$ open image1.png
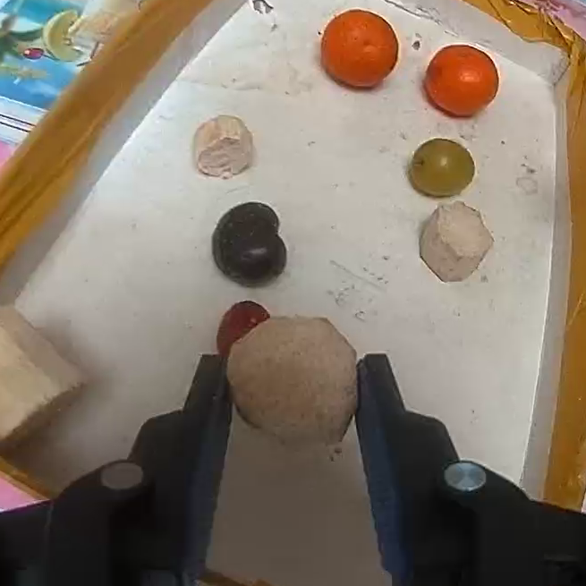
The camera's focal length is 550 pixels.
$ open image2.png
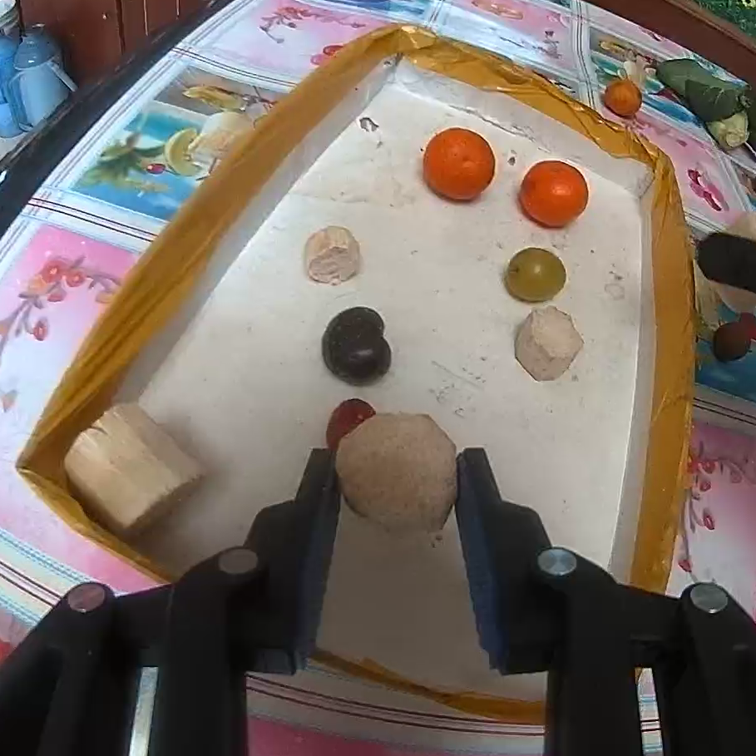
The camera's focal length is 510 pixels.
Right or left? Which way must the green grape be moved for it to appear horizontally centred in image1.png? Left
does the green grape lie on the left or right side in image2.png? Right
